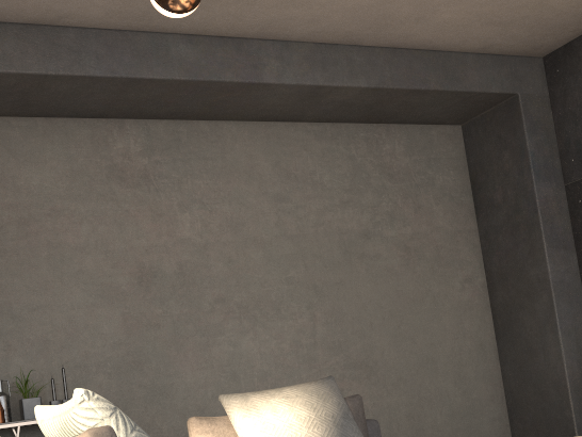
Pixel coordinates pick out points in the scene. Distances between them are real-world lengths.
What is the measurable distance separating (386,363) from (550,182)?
185 cm

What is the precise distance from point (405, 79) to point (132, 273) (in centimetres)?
232

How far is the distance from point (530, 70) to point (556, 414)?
261cm

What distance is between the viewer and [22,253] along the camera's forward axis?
6.00 metres

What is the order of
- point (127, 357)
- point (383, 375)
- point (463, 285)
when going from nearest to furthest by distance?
point (127, 357)
point (383, 375)
point (463, 285)

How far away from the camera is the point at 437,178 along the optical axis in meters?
7.56

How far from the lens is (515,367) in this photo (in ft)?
23.7

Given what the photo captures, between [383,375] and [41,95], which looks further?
[383,375]

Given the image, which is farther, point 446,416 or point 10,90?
point 446,416

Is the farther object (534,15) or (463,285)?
(463,285)

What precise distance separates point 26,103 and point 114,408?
4.26m

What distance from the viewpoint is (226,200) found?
670cm

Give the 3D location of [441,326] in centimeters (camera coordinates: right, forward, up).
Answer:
(117, 724, -84)

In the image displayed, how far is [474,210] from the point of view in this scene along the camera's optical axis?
7.65 metres

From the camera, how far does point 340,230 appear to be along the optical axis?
23.1ft

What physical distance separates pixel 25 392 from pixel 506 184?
3.88 m

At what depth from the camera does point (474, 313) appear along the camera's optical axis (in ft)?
24.3

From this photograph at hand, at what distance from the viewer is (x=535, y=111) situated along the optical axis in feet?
23.5

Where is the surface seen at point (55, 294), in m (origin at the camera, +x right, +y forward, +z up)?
(-1.49, 6.03, -0.49)

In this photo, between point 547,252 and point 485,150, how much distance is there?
3.44ft

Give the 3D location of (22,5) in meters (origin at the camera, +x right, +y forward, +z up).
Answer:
(-1.47, 5.38, 1.16)

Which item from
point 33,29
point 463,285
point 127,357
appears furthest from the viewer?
point 463,285

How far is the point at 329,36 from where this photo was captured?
20.9ft
